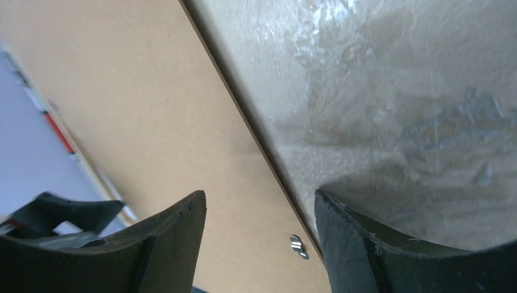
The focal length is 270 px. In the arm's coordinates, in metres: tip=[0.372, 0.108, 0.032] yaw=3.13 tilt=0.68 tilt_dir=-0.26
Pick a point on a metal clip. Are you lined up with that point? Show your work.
Metal clip: pixel (297, 245)
Spot straight below the gripper: (282, 175)
Gap right in the image: about 0.017 m
Gap up in the image: about -0.060 m
Image right, in the arm's axes = (cos(yaw), sin(yaw)) = (cos(3.13), sin(3.13)) = (-1.000, 0.012)
Image up, in the arm's axes = (-sin(yaw), cos(yaw)) = (-0.012, -1.000)
Move = gap right * image right + gap up * image up = 0.017 * (-1.000, 0.012) + (-0.060) * (-0.012, -1.000) = (-0.016, 0.060) m
New position = tip + move = (0.372, 0.108) + (-0.016, 0.060) = (0.356, 0.168) m
Length of the move = sqrt((-0.016)^2 + 0.060^2) = 0.062 m
Lined up (within 0.02 m)? 0.062 >= 0.02, so no
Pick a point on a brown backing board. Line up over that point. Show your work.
Brown backing board: pixel (112, 57)
Spot straight below the gripper: (282, 175)
Gap right in the image: about -0.176 m
Gap up in the image: about 0.036 m
Image right, in the arm's axes = (cos(yaw), sin(yaw)) = (cos(3.13), sin(3.13)) = (-1.000, 0.012)
Image up, in the arm's axes = (-sin(yaw), cos(yaw)) = (-0.012, -1.000)
Move = gap right * image right + gap up * image up = -0.176 * (-1.000, 0.012) + 0.036 * (-0.012, -1.000) = (0.176, -0.038) m
New position = tip + move = (0.372, 0.108) + (0.176, -0.038) = (0.548, 0.070) m
Length of the move = sqrt(0.176^2 + (-0.038)^2) = 0.180 m
Lined up before the move (within 0.02 m)? 0.180 >= 0.02, so no
